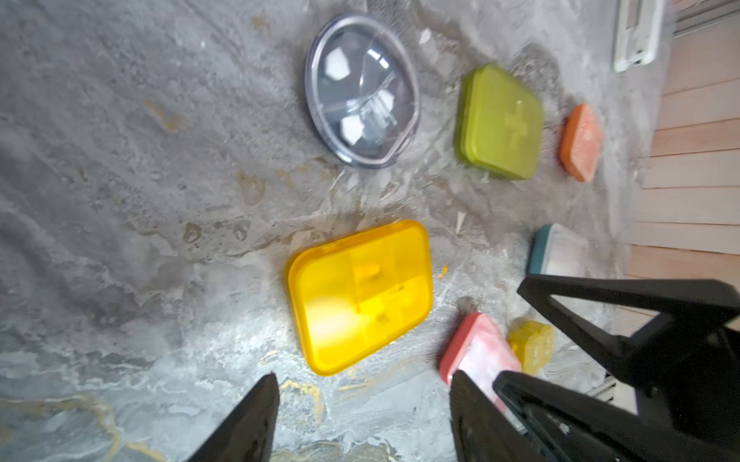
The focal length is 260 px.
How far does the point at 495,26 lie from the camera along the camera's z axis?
219 mm

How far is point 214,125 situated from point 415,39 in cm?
14.2

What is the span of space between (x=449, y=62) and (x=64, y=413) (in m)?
0.28

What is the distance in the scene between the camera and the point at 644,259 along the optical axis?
566mm

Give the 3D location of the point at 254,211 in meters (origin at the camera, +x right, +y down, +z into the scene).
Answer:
(-0.057, -0.012, 0.134)

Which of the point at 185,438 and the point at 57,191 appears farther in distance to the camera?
the point at 185,438

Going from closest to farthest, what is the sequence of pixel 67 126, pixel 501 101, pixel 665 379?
pixel 67 126, pixel 665 379, pixel 501 101

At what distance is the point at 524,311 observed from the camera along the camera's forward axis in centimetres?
30.3

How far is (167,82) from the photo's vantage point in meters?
0.11

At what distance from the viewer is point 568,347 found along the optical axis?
1.291ft

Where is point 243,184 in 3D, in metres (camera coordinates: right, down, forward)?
(-0.060, -0.024, 0.130)

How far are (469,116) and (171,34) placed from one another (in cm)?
18.2

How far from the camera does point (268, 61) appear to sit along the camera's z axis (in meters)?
0.13

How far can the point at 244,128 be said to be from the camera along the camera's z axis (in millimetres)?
128

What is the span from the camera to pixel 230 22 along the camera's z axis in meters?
0.12

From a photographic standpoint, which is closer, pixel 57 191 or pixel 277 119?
pixel 57 191

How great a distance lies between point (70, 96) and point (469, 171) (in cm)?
23.6

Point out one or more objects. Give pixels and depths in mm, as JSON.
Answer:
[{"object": "blue-grey pillbox", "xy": [558, 249], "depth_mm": 285}, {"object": "yellow pillbox", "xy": [360, 295], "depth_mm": 150}]
